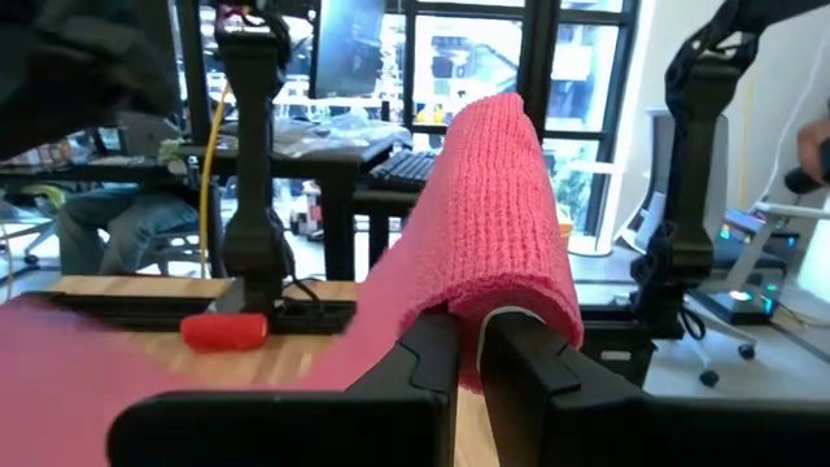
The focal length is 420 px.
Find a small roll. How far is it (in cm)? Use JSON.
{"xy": [214, 332], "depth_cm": 58.2}
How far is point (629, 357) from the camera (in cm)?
65.3
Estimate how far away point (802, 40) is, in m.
2.427
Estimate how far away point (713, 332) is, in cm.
224.6
